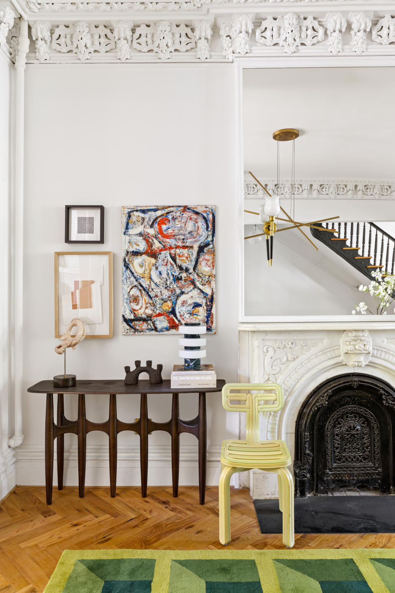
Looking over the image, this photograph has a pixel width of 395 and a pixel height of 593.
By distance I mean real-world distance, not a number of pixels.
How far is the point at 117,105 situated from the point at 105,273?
117cm

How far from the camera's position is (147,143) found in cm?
269

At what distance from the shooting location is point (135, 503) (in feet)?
7.86

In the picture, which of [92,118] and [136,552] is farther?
[92,118]

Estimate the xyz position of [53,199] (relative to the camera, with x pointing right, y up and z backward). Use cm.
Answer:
(-100, 67, -268)

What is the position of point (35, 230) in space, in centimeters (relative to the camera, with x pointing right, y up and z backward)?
(-112, 46, -268)

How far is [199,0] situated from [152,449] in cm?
294

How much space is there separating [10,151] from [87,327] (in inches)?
51.5

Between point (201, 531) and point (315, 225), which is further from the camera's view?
point (315, 225)

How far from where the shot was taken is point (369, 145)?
2.60 metres

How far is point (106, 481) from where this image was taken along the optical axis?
8.61ft

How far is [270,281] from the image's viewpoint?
2.59 meters

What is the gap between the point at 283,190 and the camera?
2582 millimetres

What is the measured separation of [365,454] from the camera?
99.7 inches

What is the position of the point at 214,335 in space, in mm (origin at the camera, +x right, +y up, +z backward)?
(121, -271, -2674)

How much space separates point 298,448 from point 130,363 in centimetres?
124

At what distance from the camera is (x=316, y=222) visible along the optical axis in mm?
2570

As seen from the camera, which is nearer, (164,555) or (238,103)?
(164,555)

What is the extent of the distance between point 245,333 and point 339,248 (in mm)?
836

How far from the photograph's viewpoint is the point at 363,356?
247 cm

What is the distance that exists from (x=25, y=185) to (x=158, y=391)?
1.69 m
